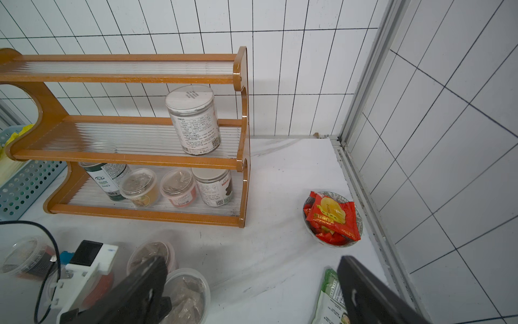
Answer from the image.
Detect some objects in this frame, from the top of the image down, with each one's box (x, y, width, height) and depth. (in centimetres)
- brown shelf rack: [0, 46, 250, 181]; 42.0 cm
- white labeled can: [165, 85, 56, 70]; 29.3 cm
- dark green can: [79, 162, 52, 39]; 40.9 cm
- white labeled can: [192, 168, 41, 39]; 39.3 cm
- clear plastic container: [120, 168, 40, 39]; 41.6 cm
- clear plastic container: [160, 169, 37, 39]; 41.2 cm
- red snack packet: [306, 191, 54, 50]; 37.3 cm
- round metal bowl: [302, 191, 61, 57]; 41.3 cm
- red snack packet: [316, 232, 32, 14]; 36.5 cm
- green snack packet: [312, 269, 38, 55]; 31.4 cm

